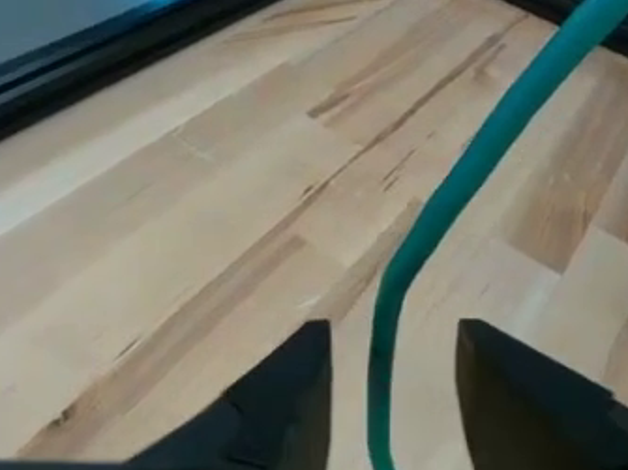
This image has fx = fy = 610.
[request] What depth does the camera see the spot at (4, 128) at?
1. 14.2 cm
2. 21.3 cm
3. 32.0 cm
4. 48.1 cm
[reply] 3.
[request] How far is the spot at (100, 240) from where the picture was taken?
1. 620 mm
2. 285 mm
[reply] 2.
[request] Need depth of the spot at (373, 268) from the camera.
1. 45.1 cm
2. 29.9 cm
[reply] 2.
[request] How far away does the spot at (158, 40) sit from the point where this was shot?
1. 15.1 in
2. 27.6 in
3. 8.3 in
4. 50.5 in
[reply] 1.
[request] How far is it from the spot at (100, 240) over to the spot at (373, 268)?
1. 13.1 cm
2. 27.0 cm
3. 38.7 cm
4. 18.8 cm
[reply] 1.
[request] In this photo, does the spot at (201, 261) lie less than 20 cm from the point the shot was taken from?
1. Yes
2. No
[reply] 2.
